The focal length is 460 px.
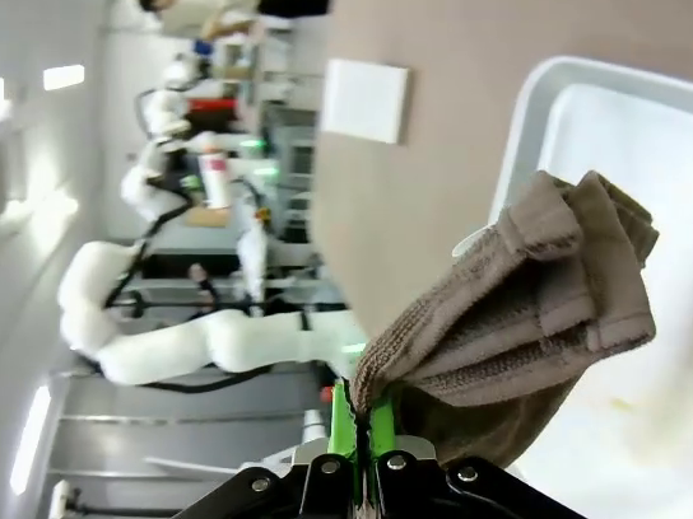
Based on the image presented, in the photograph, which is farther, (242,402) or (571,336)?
(242,402)

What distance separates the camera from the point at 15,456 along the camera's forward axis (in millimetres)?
2424

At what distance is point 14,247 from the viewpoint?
279.8cm

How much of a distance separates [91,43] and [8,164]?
8.181 feet

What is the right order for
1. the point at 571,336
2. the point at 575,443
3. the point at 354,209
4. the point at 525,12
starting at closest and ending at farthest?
the point at 571,336 < the point at 575,443 < the point at 525,12 < the point at 354,209

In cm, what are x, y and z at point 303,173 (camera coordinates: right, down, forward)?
(-22.6, -45.7, 244.6)

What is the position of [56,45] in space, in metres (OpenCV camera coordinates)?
(-2.581, -1.945, 3.297)

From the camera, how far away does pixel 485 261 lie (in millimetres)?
113

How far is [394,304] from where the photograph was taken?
2.205ft

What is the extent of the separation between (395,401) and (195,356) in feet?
2.959

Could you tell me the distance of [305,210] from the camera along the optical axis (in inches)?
96.98

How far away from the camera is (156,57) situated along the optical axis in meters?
5.074

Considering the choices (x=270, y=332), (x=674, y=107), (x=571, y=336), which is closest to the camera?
(x=571, y=336)

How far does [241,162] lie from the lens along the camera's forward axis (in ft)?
7.516

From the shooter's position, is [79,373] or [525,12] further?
[79,373]

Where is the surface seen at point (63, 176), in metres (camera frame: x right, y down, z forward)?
(-2.727, -0.826, 3.884)

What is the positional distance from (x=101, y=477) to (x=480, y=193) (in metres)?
3.583

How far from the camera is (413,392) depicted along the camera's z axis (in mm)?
135

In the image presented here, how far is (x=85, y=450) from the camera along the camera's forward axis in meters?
3.023

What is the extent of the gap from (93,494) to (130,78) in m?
4.648

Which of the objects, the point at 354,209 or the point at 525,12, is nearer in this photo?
the point at 525,12

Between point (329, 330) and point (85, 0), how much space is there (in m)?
4.920

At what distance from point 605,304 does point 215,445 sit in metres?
3.913
